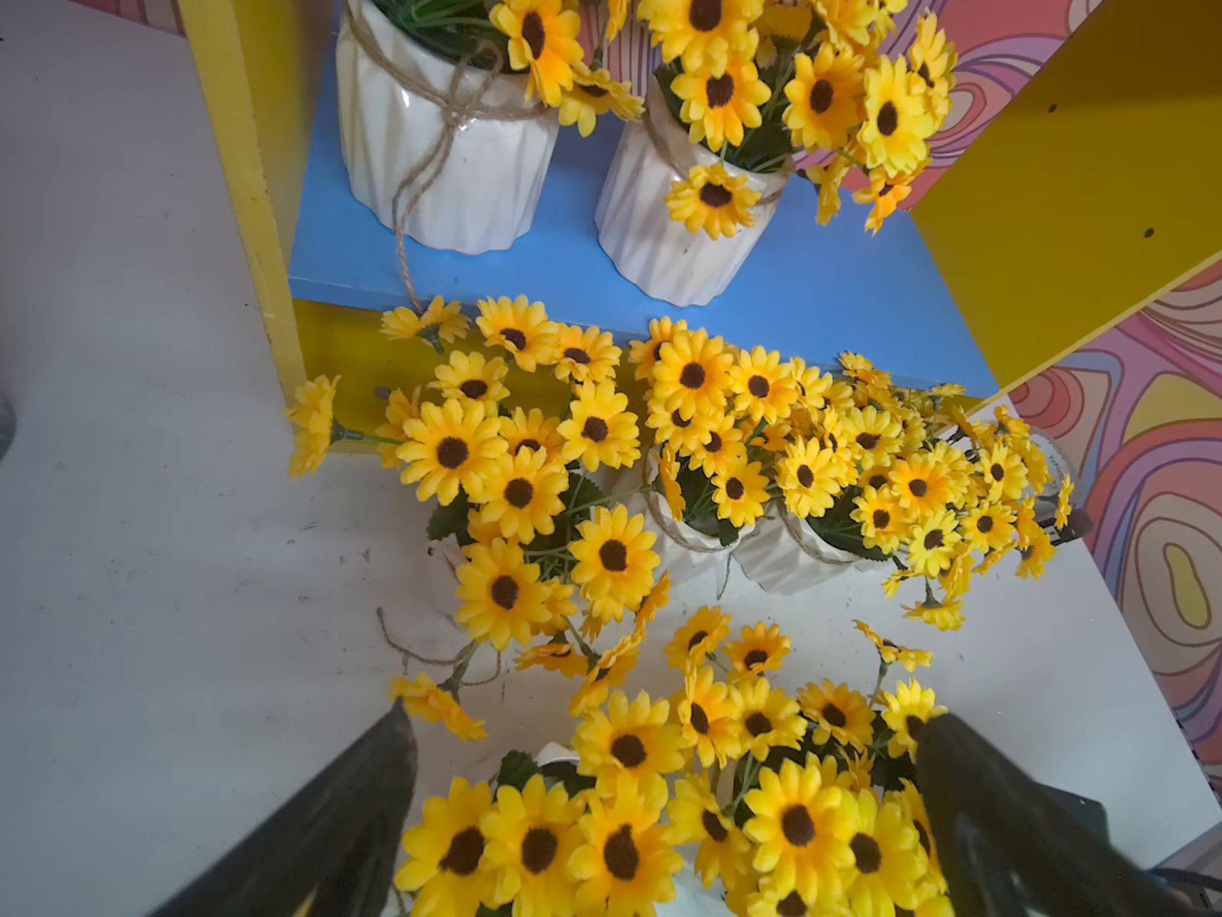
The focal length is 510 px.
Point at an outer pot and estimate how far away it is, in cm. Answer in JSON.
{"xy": [474, 212], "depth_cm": 23.1}
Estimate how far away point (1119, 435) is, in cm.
68.6
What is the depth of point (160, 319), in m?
0.31
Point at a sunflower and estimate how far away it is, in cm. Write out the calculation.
Pixel: (709, 202)
Edge pixels: (678, 180), (752, 225)
Apparent size = sqrt((752 - 678)^2 + (225 - 180)^2) = 87 px
Actual size ≈ 3.3 cm
Distance = focal length * actual size / apparent size = 510 * 3.3 / 87 = 19.3 cm
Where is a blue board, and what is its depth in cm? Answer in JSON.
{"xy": [831, 288], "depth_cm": 38.0}
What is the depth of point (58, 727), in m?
0.22
